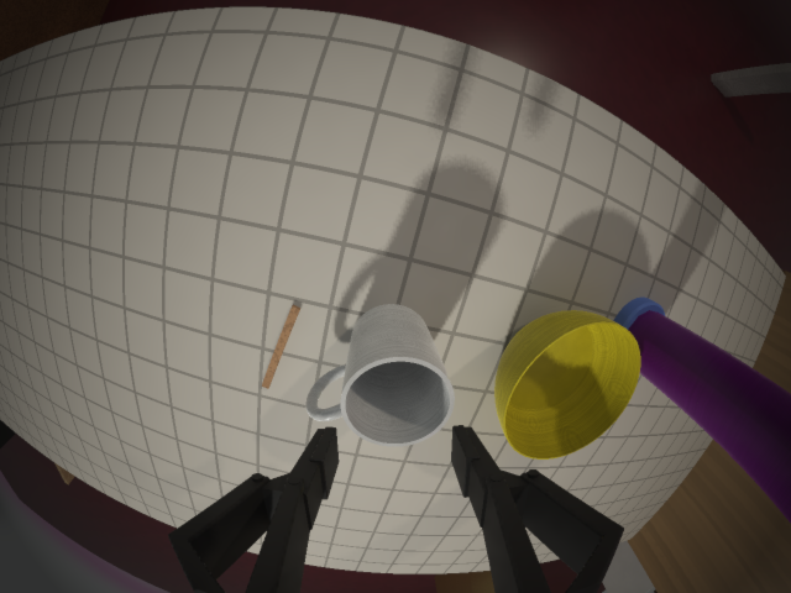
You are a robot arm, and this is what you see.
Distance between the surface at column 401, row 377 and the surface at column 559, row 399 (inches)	7.6
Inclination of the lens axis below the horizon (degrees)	71
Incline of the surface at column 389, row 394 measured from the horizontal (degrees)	89
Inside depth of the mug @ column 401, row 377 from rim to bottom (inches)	3.9
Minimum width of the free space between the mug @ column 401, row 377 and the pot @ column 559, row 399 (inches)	2.2
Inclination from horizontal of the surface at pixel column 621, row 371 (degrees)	81
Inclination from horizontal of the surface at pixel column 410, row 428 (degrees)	90
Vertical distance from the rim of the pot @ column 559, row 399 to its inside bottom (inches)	2.6
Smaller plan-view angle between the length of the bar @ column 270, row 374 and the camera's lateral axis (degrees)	63
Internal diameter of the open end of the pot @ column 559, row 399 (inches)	5.9
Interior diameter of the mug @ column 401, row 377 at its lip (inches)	2.8
